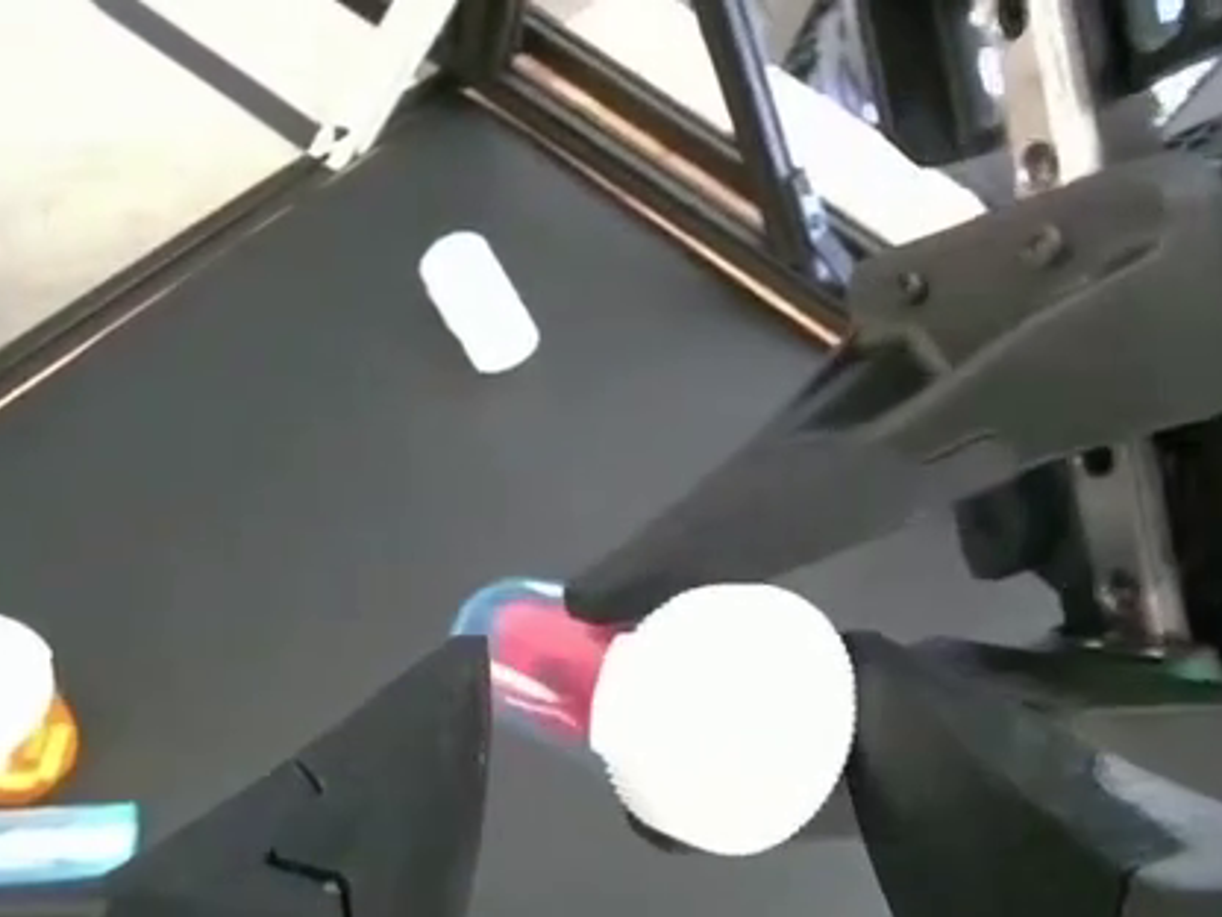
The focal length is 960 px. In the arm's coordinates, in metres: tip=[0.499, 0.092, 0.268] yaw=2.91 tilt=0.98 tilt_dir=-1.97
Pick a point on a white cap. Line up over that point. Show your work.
White cap: at (727, 677)
Spot straight below the gripper: (689, 690)
Offset right in the image ≈ -0.002 m
Offset up in the image ≈ -0.006 m
Image right, in the arm's axes = (cos(yaw), sin(yaw)) = (cos(2.91), sin(2.91)) = (-0.973, 0.230)
Image up, in the arm's axes = (-sin(yaw), cos(yaw)) = (-0.230, -0.973)
Move = offset right × image right + offset up × image up = -0.002 × (-0.973, 0.230) + (-0.006) × (-0.230, -0.973) = (0.003, 0.005) m
New position = tip + move = (0.499, 0.092) + (0.003, 0.005) = (0.502, 0.097) m
Distance to move = √(0.003² + 0.005²) = 0.006 m
Lined up before the move (within 0.02 m)? 0.006 < 0.02, so yes
